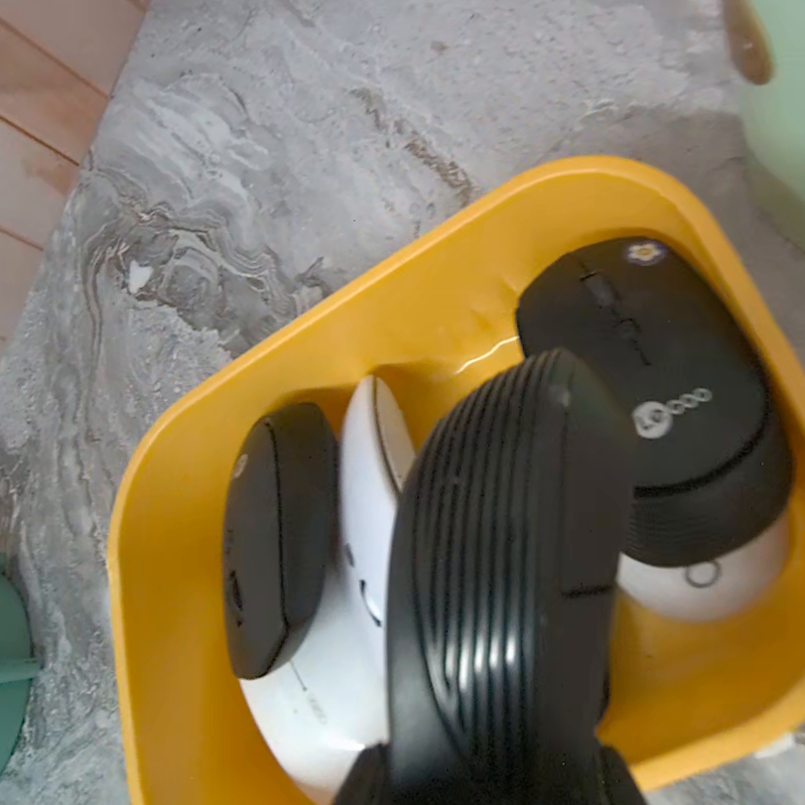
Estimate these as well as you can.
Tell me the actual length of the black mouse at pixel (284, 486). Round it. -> 9 cm
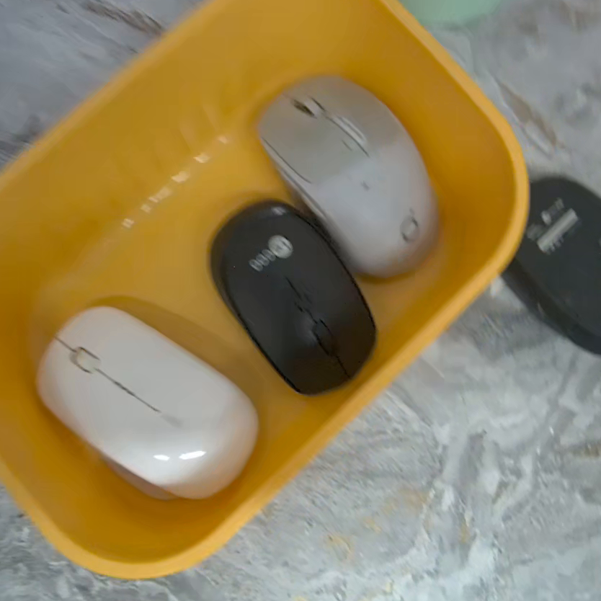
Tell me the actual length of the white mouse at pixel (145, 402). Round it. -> 11 cm
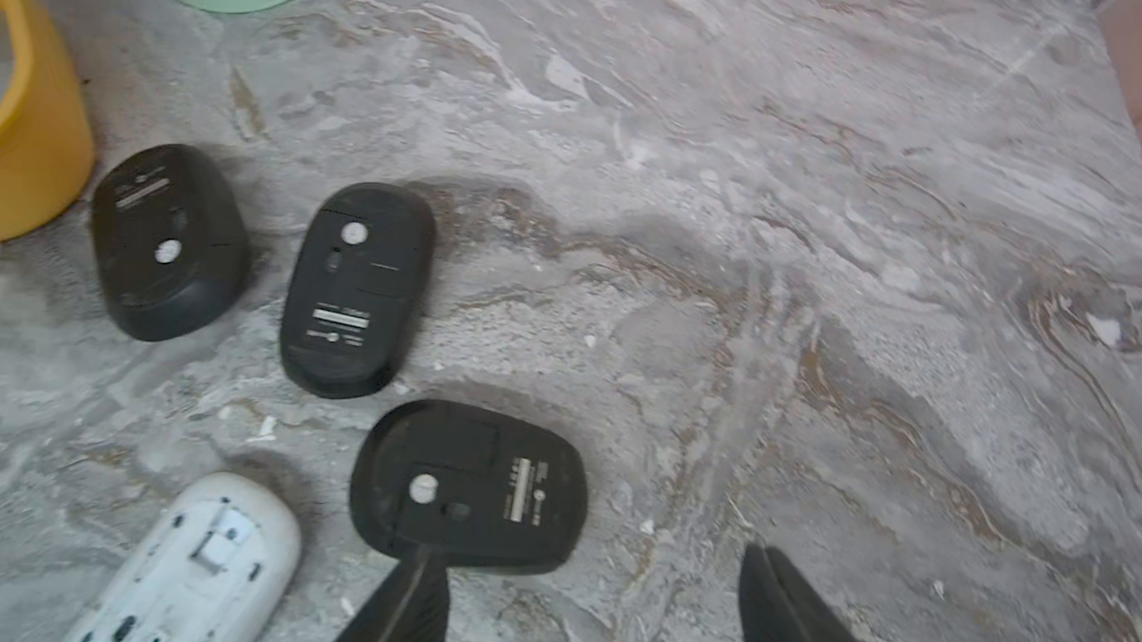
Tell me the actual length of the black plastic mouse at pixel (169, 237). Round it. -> 9 cm
